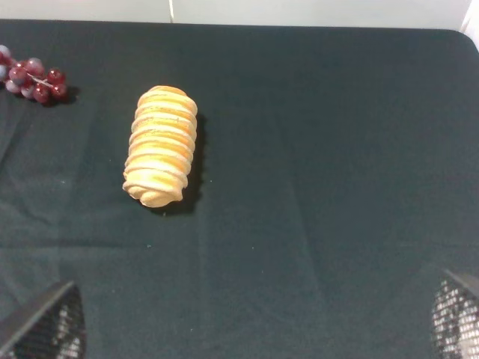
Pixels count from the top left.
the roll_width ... 6.5 centimeters
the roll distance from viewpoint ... 42.6 centimeters
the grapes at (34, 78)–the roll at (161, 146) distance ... 18.5 centimeters
